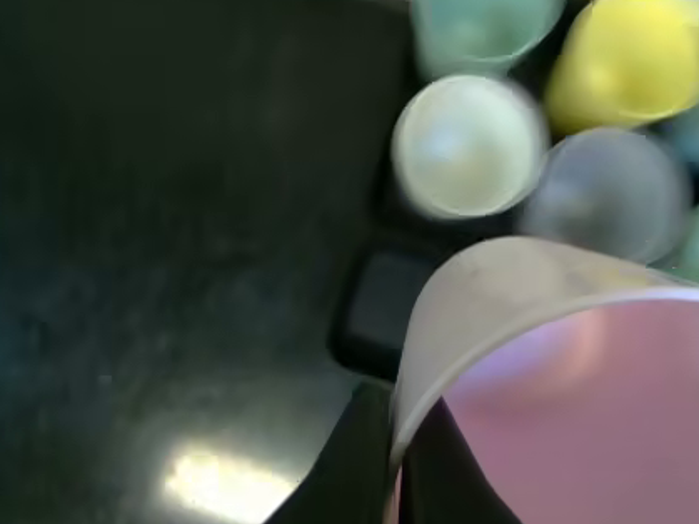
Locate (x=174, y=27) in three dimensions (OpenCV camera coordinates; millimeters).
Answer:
(-125, -168, 385)

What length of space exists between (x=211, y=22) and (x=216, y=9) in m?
0.01

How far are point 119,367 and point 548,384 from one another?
0.30 m

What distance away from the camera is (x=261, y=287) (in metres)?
0.37

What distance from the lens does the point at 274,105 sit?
0.38m

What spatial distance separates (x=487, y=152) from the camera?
29.6 centimetres

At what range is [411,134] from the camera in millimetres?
292

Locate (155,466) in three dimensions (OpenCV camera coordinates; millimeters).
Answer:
(-121, 128, 346)

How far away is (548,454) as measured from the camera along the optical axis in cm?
12.8

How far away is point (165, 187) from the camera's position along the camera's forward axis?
371 millimetres

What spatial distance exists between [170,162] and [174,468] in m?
0.20

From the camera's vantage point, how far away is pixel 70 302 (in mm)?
358

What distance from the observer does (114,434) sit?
1.141ft

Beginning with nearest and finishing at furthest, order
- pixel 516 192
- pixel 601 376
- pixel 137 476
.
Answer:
pixel 601 376 < pixel 516 192 < pixel 137 476

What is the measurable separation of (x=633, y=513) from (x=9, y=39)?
0.45 m

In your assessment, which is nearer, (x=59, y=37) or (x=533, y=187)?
(x=533, y=187)

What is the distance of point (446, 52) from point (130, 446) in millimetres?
308

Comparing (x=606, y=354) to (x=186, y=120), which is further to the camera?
(x=186, y=120)

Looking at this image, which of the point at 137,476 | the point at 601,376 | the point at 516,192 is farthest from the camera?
the point at 137,476

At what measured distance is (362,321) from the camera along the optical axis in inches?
14.06

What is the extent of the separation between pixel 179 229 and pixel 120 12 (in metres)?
0.16

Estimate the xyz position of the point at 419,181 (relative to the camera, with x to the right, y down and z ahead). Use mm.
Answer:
(38, -44, 292)

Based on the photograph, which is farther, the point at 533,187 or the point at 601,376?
the point at 533,187
